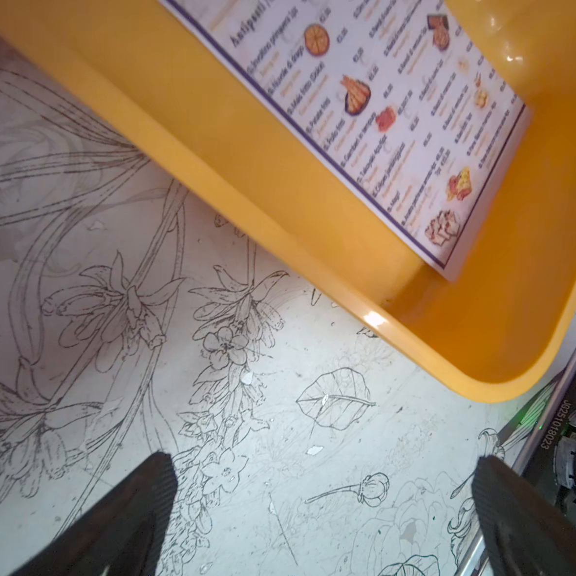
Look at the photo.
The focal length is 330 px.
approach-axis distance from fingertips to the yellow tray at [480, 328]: 8.8 cm
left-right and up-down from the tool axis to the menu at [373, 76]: Right: 2.7 cm / up: 10.4 cm
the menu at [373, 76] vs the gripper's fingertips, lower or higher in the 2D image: Higher
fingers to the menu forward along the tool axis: 16.1 cm
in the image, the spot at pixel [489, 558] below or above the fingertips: Below
